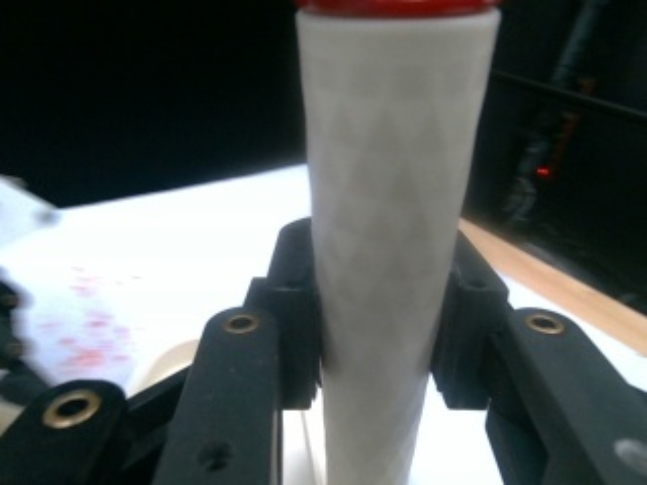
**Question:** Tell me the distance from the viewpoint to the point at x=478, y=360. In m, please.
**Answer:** 0.079 meters.

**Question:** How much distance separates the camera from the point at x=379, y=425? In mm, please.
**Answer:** 89 millimeters.

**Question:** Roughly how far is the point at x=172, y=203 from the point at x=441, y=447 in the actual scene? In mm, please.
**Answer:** 327 millimeters.

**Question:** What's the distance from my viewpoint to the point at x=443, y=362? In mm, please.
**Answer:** 82 millimeters.

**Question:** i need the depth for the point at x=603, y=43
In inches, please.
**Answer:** 63.6 inches.

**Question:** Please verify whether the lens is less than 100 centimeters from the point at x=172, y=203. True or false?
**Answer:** True.

